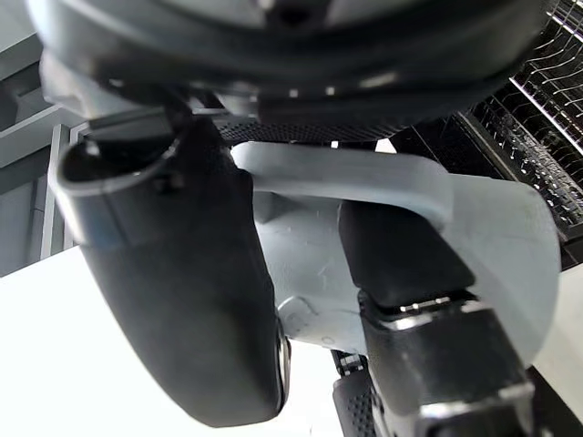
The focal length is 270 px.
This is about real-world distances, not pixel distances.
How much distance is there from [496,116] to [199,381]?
0.49 m

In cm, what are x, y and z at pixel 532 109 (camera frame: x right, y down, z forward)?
(32.9, -15.8, 37.4)

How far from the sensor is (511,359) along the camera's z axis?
43 millimetres

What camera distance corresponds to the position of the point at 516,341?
6.9 cm

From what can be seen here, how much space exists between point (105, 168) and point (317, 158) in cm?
4.3

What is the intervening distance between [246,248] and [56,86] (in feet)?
0.15

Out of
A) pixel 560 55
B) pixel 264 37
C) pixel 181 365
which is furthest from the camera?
pixel 560 55

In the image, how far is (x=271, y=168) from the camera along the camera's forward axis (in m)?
0.07

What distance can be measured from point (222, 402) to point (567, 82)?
541 mm

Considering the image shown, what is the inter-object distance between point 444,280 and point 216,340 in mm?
49

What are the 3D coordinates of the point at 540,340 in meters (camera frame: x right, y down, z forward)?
(0.061, 0.029, 0.067)

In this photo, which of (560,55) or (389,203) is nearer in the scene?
(389,203)

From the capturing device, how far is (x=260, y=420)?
77mm

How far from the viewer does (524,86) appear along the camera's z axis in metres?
0.38

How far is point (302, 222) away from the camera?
3.24 inches

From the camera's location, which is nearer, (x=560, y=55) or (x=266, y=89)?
(x=266, y=89)

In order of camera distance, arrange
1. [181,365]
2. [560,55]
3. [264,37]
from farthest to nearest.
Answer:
1. [560,55]
2. [181,365]
3. [264,37]

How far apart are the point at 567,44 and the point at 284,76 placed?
557 millimetres

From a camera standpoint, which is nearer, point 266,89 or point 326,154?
point 266,89

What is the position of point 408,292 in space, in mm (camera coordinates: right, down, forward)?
(22, 13, 52)

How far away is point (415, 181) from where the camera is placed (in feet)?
0.20

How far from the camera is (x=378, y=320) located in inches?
2.11

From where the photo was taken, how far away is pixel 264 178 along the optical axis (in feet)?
0.23
